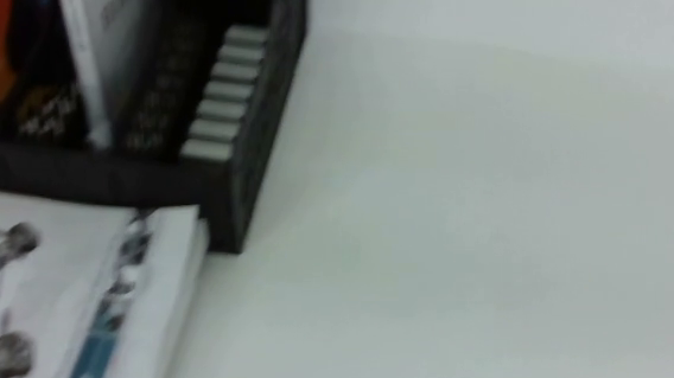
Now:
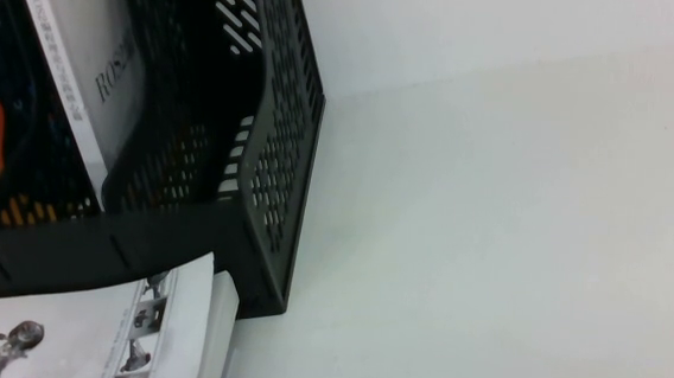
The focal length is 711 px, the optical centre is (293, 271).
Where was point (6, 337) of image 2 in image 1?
[6, 234]
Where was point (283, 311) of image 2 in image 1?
[242, 250]
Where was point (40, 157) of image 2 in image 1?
[44, 60]
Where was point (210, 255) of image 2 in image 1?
[195, 207]
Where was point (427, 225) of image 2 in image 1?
[376, 197]
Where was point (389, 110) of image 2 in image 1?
[367, 61]
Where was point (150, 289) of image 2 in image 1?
[136, 222]
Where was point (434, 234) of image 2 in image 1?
[380, 207]
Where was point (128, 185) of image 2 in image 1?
[128, 122]
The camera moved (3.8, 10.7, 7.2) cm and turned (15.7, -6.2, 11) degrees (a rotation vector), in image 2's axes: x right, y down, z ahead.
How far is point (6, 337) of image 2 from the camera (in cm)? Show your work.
In image 1: (6, 234)
Lens distortion: small
Corrected for the turn = (6, 234) rotated by (-15.7, 6.2, -11) degrees = (101, 477)
Disparity in y = 477 - 337 = 140 px
Pixels from centre = 477 - 271 = 206 px
Depth = (focal length × move down - pixels from centre × move ahead) / disparity = (711 × 10.7 - 206 × 7.2) / 140 = (7607.7 - 1483.2) / 140 = 6124.5 / 140 = 43.7 cm
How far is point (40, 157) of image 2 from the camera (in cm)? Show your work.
In image 1: (44, 60)
Lens distortion: small
Corrected for the turn = (44, 60) rotated by (-15.7, 6.2, -11) degrees = (119, 303)
Disparity in y = 303 - 157 = 146 px
Pixels from centre = 303 - 271 = 32 px
Depth = (focal length × move down - pixels from centre × move ahead) / disparity = (711 × 10.7 - 32 × 7.2) / 146 = (7607.7 - 230.4) / 146 = 7377.3 / 146 = 50.5 cm
